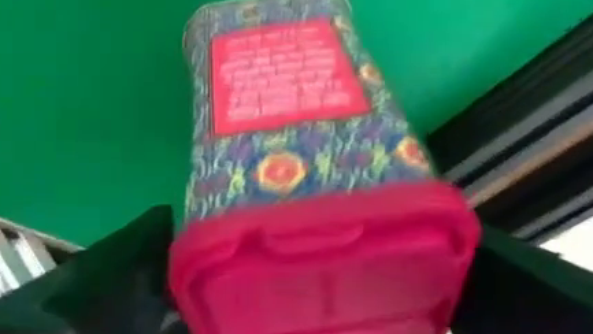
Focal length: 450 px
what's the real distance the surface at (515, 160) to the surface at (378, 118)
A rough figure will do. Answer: 10 centimetres
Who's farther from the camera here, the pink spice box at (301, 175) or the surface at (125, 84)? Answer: The surface at (125, 84)
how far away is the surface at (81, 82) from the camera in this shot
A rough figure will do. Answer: 12 centimetres
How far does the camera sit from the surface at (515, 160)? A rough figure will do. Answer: 15 centimetres
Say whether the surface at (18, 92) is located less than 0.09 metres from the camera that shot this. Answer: No
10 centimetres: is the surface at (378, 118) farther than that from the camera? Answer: No
